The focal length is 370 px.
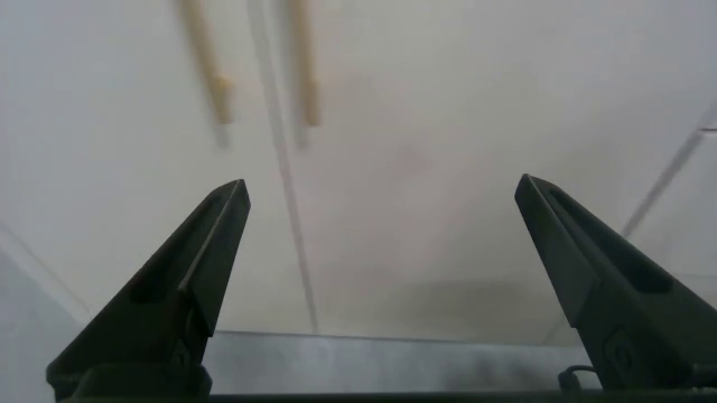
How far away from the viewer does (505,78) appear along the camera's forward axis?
0.960 ft

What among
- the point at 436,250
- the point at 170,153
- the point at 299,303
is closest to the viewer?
the point at 170,153

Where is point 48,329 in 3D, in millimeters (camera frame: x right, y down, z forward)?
(-528, 212, 604)

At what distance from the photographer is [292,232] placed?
0.444m

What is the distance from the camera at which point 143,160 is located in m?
0.367

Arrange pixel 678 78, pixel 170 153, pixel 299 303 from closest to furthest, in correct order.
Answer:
pixel 678 78 → pixel 170 153 → pixel 299 303

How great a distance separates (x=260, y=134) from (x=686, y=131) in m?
0.386

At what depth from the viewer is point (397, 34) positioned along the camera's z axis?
27.1 cm

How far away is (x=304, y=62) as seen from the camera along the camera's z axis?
0.946 feet

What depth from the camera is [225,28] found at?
27.2 centimetres

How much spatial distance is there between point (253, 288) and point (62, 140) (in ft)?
0.992

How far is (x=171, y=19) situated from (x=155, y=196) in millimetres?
209

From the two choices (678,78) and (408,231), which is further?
(408,231)

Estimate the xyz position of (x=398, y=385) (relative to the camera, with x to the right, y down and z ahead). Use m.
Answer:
(0.076, 0.354, 0.706)

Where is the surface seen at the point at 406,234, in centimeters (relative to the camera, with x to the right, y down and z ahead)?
(5.6, 3.5, 43.7)

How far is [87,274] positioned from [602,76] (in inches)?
26.56

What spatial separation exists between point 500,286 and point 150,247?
48.1 cm

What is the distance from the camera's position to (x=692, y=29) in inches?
10.29

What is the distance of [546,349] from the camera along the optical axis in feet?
2.469

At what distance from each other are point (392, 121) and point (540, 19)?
0.439ft

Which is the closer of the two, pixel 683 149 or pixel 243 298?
pixel 683 149

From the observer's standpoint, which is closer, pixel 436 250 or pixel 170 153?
pixel 170 153

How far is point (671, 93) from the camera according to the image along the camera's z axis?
29.6 cm
